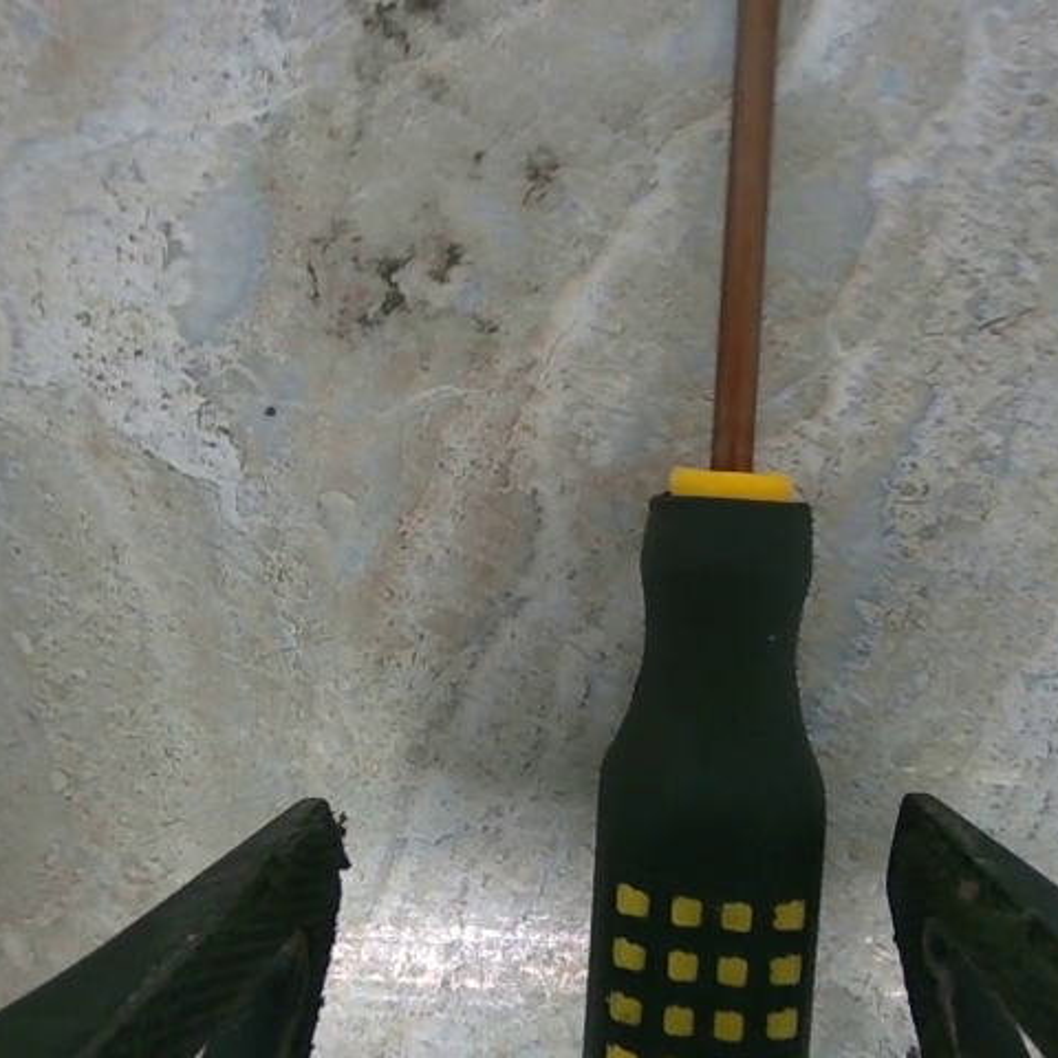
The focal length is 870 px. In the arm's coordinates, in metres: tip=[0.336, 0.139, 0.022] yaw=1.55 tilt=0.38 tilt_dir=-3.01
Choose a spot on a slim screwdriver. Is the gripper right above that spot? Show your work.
Slim screwdriver: pixel (710, 810)
Where the gripper would land: (617, 845)
Error right in the image ≈ 0.010 m
Error up in the image ≈ 0.007 m
Image right, in the arm's axes = (cos(yaw), sin(yaw)) = (cos(1.55), sin(1.55)) = (0.021, 1.000)
Image up, in the arm's axes = (-sin(yaw), cos(yaw)) = (-1.000, 0.021)
Move = error right * image right + error up * image up = 0.010 * (0.021, 1.000) + 0.007 * (-1.000, 0.021) = (-0.007, 0.010) m
Goal = tip + move = (0.336, 0.139) + (-0.007, 0.010) = (0.329, 0.149) m
Distance to move = sqrt((-0.007)^2 + 0.010^2) = 0.012 m
Lined up (within 0.02 m)? 0.012 < 0.02, so yes
